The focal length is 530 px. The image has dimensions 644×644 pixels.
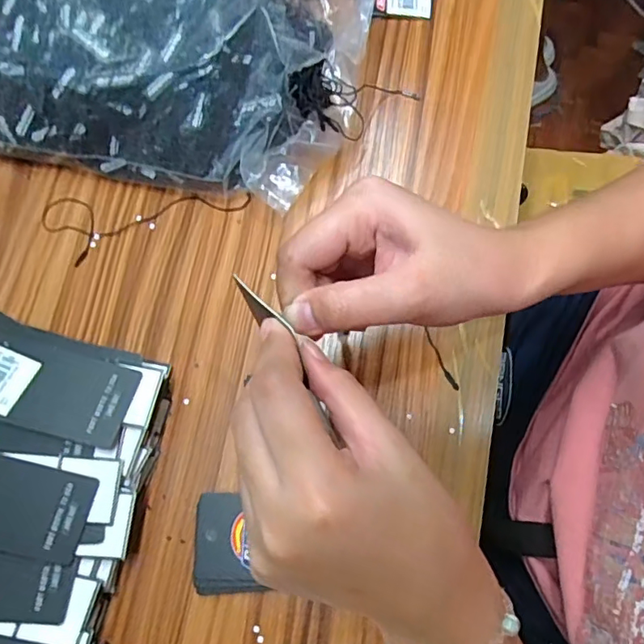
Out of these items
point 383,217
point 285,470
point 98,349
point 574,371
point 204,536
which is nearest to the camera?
point 285,470

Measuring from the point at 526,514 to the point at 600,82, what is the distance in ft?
4.698

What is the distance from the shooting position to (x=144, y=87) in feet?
1.220

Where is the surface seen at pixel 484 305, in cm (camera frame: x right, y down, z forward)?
(6.9, -0.7, 22.0)

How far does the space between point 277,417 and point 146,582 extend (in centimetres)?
21.5

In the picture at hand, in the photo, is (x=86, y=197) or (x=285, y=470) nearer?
(x=285, y=470)

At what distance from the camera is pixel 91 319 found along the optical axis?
14.60 inches

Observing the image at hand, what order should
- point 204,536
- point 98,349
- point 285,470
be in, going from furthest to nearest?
point 98,349
point 204,536
point 285,470

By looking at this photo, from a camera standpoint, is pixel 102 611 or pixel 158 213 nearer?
pixel 102 611

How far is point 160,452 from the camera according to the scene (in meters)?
0.340

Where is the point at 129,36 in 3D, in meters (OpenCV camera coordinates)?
(-0.122, -0.183, 0.373)

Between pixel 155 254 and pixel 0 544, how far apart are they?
19.4 centimetres

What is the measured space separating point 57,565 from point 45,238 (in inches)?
8.48

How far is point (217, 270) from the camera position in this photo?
1.219 feet

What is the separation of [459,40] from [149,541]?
0.412 meters

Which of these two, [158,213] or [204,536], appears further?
[158,213]

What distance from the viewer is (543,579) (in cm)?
34.9

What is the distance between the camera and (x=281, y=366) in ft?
0.587

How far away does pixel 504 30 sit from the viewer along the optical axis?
415mm

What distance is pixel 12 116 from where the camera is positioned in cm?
38.1

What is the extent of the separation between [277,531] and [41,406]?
0.705 ft

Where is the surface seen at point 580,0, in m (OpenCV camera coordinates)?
(0.753, -0.929, 1.534)

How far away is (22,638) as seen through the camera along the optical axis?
0.292 m
